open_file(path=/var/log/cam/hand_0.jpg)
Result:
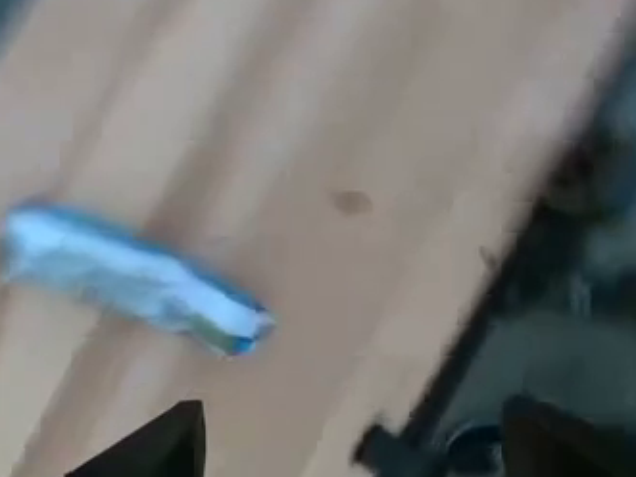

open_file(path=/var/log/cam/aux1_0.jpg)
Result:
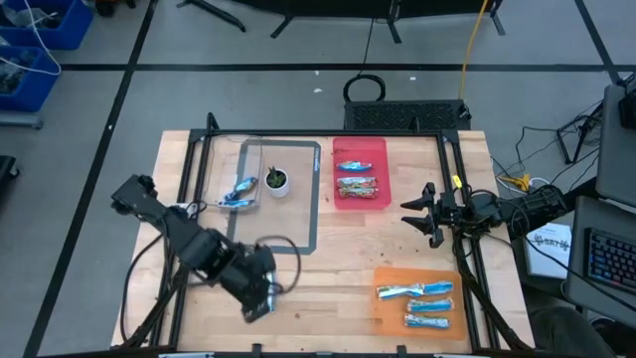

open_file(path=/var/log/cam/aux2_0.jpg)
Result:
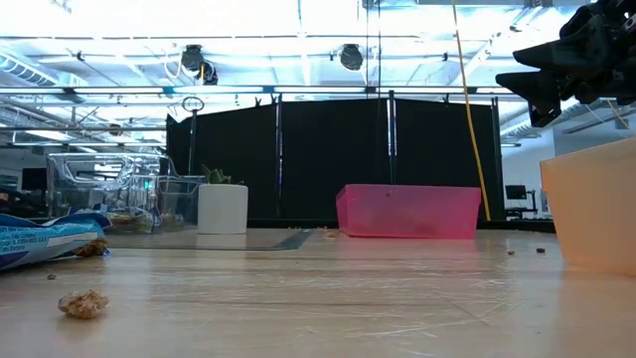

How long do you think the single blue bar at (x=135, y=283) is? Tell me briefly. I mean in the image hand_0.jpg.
Around 13.4 centimetres long.

